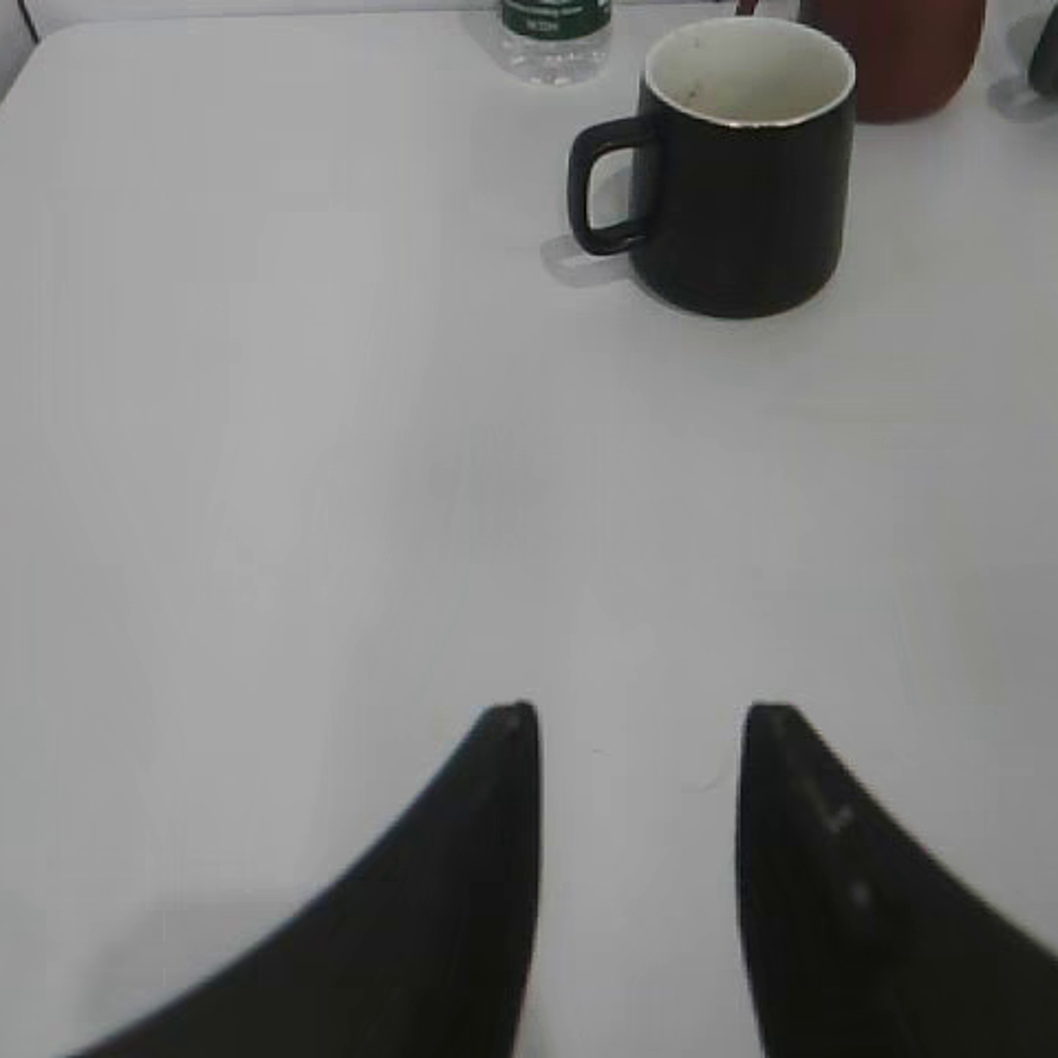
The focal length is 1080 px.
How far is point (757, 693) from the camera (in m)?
0.325
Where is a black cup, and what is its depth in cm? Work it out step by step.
Position in the image: (732, 166)
Edges: (568, 151), (847, 177)
Size in pixels = √((847 − 568)² + (177 − 151)²) = 280 px
Real size ≈ 10.9 cm
Distance = focal length × real size / size in pixels = 1080 × 10.9 / 280 = 42.0 cm
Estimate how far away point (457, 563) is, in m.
0.358
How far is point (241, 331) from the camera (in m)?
0.438
